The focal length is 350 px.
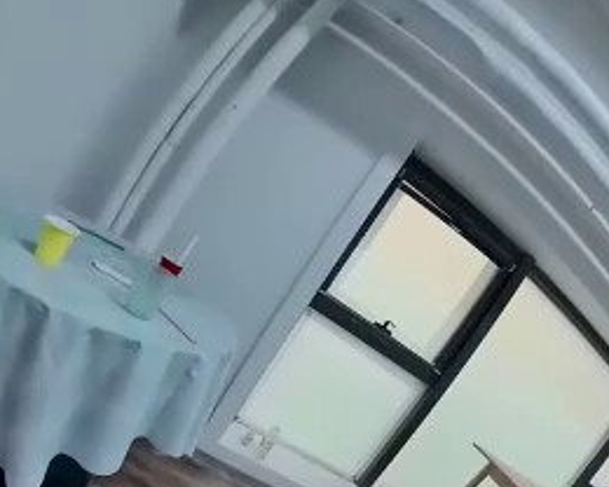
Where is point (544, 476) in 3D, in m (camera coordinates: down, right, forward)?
(1.615, 1.832, 1.917)

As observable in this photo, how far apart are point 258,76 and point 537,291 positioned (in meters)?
1.891

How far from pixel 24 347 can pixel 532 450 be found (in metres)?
2.808

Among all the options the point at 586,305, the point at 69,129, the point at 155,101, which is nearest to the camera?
the point at 69,129

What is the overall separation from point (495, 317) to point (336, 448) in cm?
121.1

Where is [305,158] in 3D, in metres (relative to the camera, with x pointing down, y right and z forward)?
(-0.361, 0.004, 1.544)

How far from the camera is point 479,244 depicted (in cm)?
188.5

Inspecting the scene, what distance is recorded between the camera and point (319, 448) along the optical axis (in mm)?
1791

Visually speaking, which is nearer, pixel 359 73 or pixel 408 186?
pixel 359 73

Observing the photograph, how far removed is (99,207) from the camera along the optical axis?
4.464 feet

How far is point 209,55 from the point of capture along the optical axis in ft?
4.293

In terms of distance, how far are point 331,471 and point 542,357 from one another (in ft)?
5.065

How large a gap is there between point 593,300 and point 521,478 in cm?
111.0

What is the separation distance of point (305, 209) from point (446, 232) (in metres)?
0.872

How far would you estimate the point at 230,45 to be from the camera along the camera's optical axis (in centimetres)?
131.9

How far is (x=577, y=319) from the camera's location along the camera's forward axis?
1940 millimetres

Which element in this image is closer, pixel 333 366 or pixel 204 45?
pixel 204 45

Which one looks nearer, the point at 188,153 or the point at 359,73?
the point at 188,153

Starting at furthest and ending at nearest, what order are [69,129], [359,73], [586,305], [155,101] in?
[586,305] > [359,73] > [155,101] > [69,129]

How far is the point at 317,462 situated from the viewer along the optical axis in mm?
1773

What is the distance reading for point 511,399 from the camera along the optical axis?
1.891 meters

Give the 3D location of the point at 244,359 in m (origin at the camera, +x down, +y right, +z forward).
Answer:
(0.502, -0.270, 1.494)

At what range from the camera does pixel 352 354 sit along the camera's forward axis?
5.984 ft
